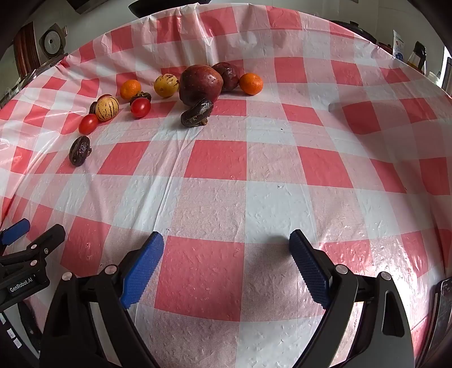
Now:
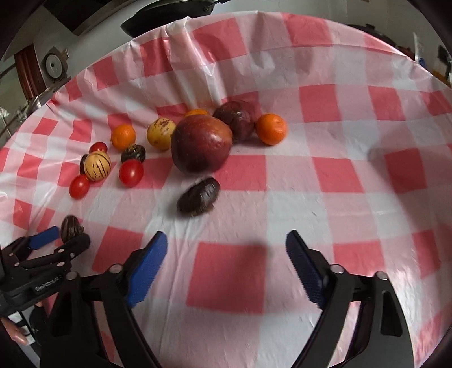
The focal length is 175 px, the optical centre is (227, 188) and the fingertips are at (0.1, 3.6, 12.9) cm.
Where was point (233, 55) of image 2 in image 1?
[227, 32]
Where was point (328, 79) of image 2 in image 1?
[297, 53]
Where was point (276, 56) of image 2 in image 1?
[258, 35]
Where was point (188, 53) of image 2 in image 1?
[194, 28]
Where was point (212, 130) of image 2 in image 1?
[211, 72]
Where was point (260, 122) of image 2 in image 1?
[243, 77]
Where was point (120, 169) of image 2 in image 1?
[130, 106]
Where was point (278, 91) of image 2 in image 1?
[258, 60]
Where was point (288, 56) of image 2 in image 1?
[268, 35]
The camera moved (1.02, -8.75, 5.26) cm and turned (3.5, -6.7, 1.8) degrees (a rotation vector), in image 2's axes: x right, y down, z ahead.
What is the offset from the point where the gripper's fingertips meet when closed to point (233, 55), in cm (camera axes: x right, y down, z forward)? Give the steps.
In image 1: (227, 32)
Lens distortion: too large to triangulate
Estimated depth ≈ 17.5 cm
Right of the camera ≈ 0.9 cm
Down from the camera ≈ -16.9 cm
From the fingertips = (right, down, depth) - fingertips = (0.9, -16.9, 17.5) - (0.1, 3.6, 12.9) = (0.8, -20.5, 4.6) cm
Between the fingers? no
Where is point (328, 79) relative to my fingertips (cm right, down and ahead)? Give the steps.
In image 1: (297, 53)
Lens distortion: too large to triangulate
Estimated depth ≈ 17.0 cm
Right of the camera ≈ 13.5 cm
Down from the camera ≈ -14.5 cm
From the fingertips = (right, down, depth) - fingertips = (13.5, -14.5, 17.0) - (0.1, 3.6, 12.9) = (13.4, -18.1, 4.1) cm
Between the fingers? no
